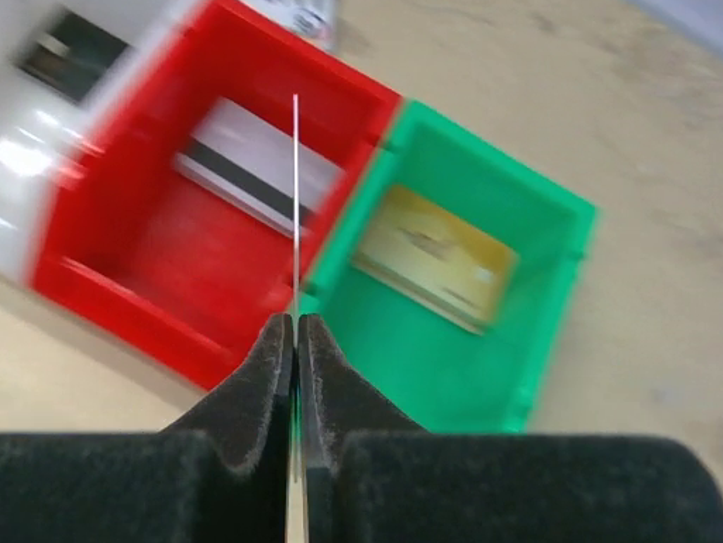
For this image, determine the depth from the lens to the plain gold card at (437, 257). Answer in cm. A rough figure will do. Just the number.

37

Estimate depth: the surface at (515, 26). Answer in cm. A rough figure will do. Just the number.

48

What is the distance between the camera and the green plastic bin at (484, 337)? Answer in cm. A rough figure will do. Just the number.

37

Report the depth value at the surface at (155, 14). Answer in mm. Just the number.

344

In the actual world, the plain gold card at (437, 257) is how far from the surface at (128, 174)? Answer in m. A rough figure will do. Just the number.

0.18

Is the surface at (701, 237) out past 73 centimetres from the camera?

Nope.

